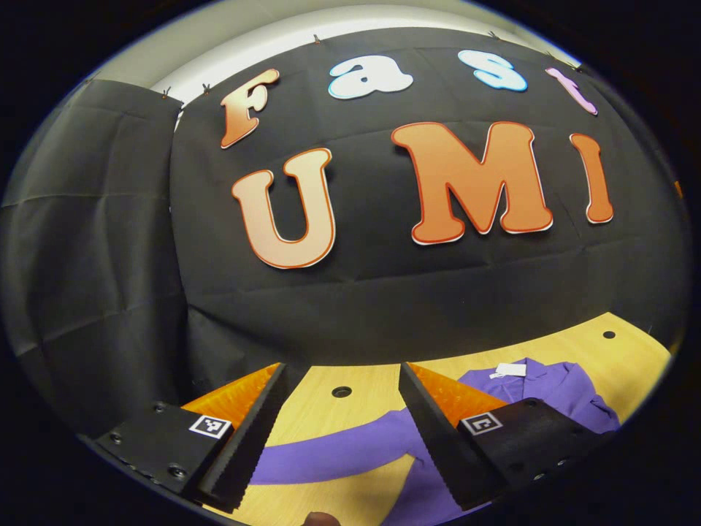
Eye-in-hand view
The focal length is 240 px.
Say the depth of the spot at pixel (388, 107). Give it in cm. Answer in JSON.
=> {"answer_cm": 48.0}
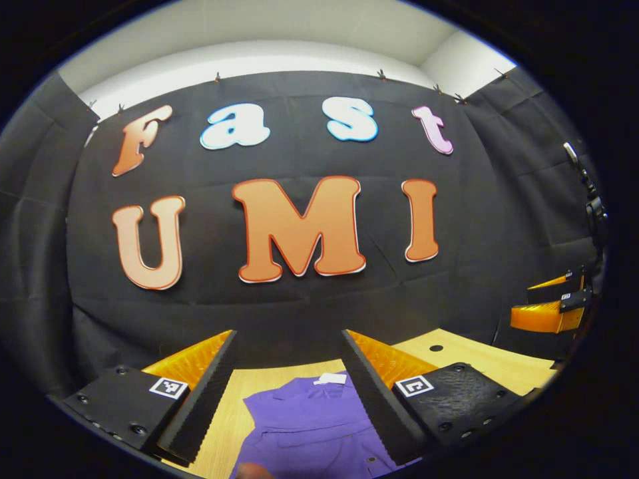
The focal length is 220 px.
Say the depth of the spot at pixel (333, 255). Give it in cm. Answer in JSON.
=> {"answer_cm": 63.1}
